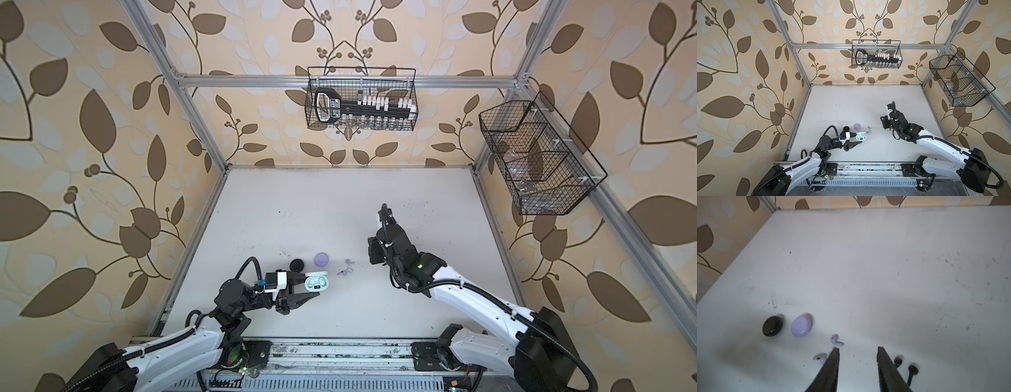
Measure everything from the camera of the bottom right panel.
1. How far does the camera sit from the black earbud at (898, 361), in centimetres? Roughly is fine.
21 centimetres
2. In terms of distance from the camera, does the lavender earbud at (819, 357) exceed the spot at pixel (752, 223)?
no
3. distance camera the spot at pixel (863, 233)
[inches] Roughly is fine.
15 inches
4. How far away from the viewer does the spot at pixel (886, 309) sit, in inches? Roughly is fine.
10 inches
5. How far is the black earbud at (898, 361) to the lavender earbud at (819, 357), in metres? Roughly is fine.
0.16 metres
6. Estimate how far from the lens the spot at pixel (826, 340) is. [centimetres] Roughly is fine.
26 centimetres
